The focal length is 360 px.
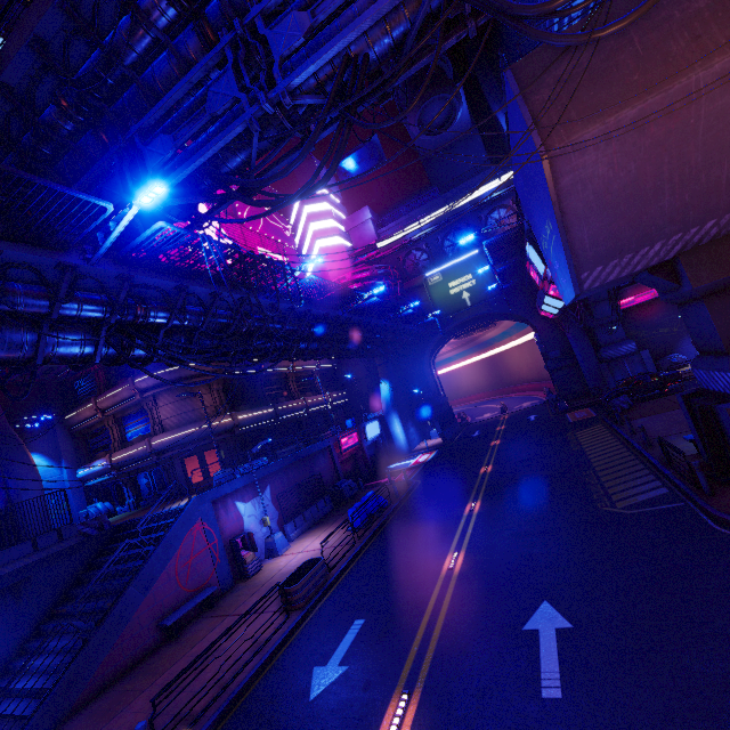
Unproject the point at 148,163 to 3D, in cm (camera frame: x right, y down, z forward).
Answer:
(-646, -602, 1091)

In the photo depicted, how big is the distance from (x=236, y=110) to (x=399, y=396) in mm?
34690

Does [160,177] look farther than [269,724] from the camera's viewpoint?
Yes

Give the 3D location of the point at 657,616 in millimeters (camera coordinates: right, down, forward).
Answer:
(6334, 5445, 7902)

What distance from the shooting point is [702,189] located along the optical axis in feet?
32.9

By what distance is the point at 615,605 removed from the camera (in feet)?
28.3

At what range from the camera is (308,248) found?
48125 mm

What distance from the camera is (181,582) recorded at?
15.7 meters

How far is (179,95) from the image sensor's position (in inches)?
410

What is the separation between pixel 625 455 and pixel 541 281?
9.93m

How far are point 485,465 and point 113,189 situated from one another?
23.6 m

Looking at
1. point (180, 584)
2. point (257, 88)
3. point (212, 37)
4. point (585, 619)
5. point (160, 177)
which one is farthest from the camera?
point (180, 584)

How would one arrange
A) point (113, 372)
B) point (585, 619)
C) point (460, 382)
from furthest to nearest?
point (460, 382), point (113, 372), point (585, 619)

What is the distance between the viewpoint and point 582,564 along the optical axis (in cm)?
1057

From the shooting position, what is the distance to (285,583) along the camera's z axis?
45.3 ft

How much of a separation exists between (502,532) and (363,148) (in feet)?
190

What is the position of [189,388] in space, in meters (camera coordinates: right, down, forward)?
(-13.24, 1.77, 27.61)

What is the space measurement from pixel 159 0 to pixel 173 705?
62.2 feet

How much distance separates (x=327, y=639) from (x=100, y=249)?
12.9 metres

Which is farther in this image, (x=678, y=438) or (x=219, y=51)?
(x=678, y=438)

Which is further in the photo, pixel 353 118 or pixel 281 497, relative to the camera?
pixel 281 497

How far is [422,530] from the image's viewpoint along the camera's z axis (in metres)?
17.0

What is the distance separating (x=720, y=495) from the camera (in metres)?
11.3
